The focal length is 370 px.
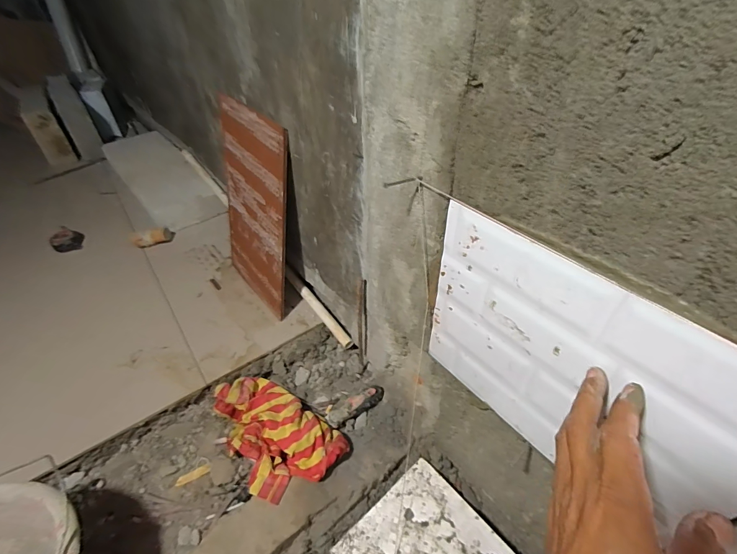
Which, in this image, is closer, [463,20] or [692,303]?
[692,303]

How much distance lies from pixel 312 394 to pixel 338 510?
213mm

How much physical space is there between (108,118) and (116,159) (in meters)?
0.356

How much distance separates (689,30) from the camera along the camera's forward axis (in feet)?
0.631

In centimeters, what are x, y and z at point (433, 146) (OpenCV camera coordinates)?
(6.3, -12.6, 36.0)

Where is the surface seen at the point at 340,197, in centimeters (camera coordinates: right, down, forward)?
(-4.0, -11.5, 53.8)

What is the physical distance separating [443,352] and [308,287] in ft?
1.438

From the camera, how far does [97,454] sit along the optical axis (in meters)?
0.634

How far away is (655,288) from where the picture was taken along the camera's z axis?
0.259 m

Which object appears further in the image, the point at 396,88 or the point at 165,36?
the point at 165,36

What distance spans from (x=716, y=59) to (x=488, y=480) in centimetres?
58.5

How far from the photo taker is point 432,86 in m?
0.329

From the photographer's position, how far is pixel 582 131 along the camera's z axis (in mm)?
255

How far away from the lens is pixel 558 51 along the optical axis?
9.60 inches

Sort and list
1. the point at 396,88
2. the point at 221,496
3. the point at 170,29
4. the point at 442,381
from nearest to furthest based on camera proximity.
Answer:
the point at 396,88
the point at 442,381
the point at 221,496
the point at 170,29

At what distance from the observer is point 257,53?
0.544m

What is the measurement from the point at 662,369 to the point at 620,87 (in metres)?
0.194

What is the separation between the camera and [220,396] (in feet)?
2.224

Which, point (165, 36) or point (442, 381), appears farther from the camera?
point (165, 36)

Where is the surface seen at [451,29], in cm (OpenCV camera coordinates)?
(6.5, -19.5, 29.2)

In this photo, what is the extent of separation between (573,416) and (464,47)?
296 millimetres

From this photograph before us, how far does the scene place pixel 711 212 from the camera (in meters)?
0.217

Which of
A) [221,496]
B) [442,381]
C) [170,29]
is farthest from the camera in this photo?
[170,29]
